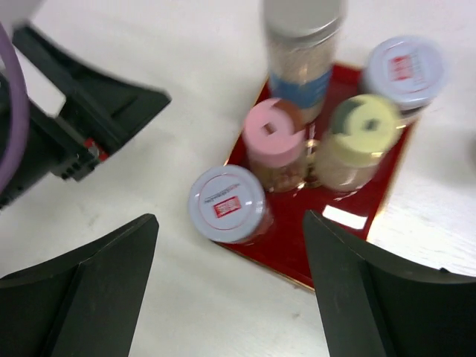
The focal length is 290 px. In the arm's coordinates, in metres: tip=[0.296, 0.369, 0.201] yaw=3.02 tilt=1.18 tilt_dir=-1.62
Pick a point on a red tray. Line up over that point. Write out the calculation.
Red tray: pixel (280, 251)
Where the gripper would land: (253, 238)
Gap right in the picture ≈ 0.017 m
Gap up in the picture ≈ -0.004 m
Picture right, in the arm's axes = (cos(yaw), sin(yaw)) = (cos(3.02), sin(3.02)) = (-0.993, 0.121)
Picture up, in the arm's axes = (-sin(yaw), cos(yaw)) = (-0.121, -0.993)
Move = gap right × picture right + gap up × picture up = 0.017 × (-0.993, 0.121) + (-0.004) × (-0.121, -0.993) = (-0.016, 0.006) m
Target = tip + move = (0.296, 0.369) + (-0.016, 0.006) = (0.280, 0.375) m
Length of the move = √((-0.016)² + 0.006²) = 0.017 m
Lined up before moving (within 0.02 m)? 0.017 < 0.02, so yes
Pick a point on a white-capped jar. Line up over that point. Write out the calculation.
White-capped jar: pixel (301, 27)
Where the gripper would land: (253, 238)
Gap right in the picture ≈ 0.046 m
Gap up in the picture ≈ 0.132 m
Picture right, in the arm's axes = (cos(yaw), sin(yaw)) = (cos(3.02), sin(3.02)) = (-0.993, 0.121)
Picture up, in the arm's axes = (-sin(yaw), cos(yaw)) = (-0.121, -0.993)
Move = gap right × picture right + gap up × picture up = 0.046 × (-0.993, 0.121) + 0.132 × (-0.121, -0.993) = (-0.062, -0.126) m
Target = tip + move = (0.296, 0.369) + (-0.062, -0.126) = (0.234, 0.243) m
Length of the move = √((-0.062)² + (-0.126)²) = 0.140 m
Lined up before moving (within 0.02 m)? 0.140 ≥ 0.02, so no
